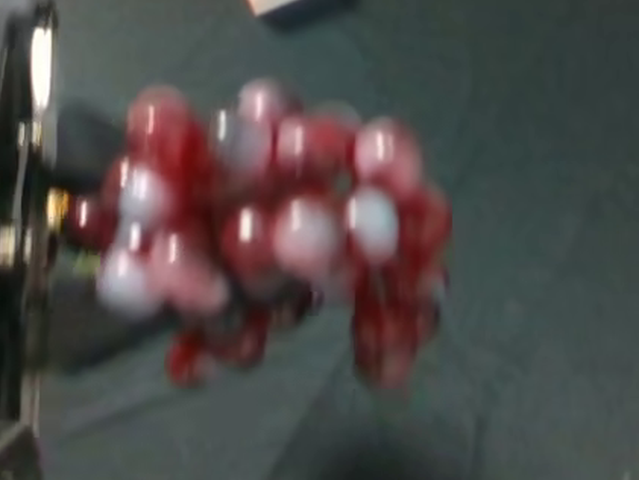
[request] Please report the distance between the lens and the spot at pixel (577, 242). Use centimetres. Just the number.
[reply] 53.0
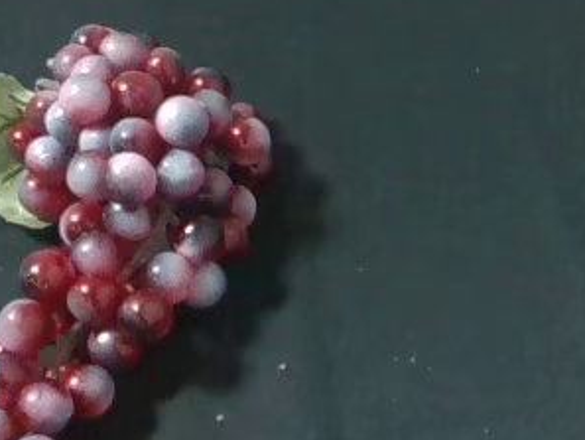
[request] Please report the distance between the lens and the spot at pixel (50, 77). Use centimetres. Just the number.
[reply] 57.4
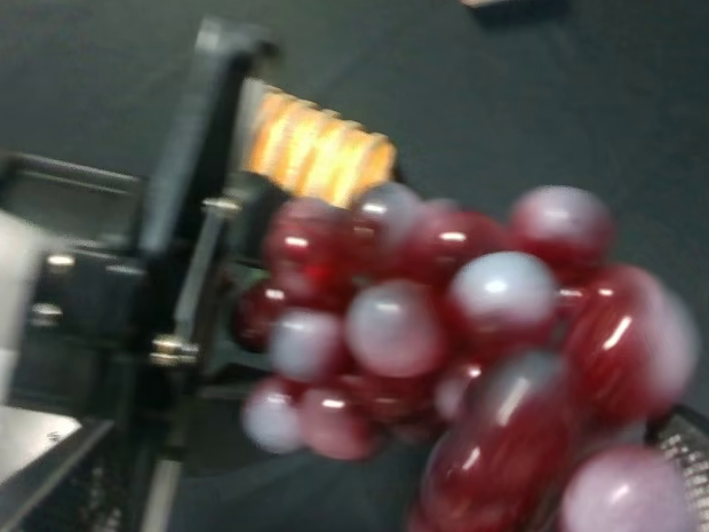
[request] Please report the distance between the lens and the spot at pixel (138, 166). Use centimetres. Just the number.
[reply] 48.5
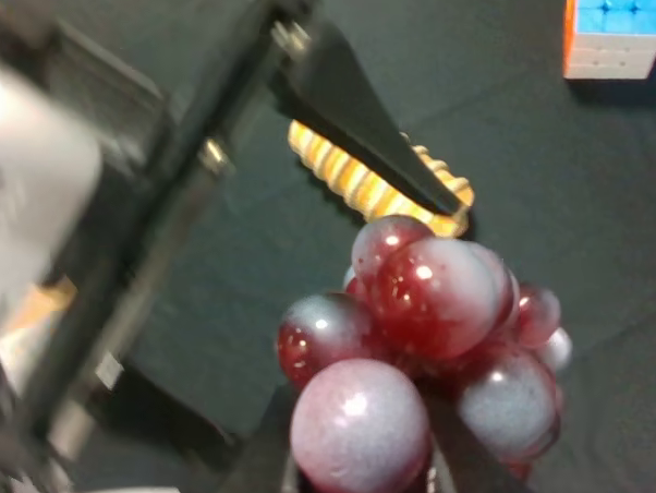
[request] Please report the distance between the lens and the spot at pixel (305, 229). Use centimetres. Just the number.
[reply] 47.9
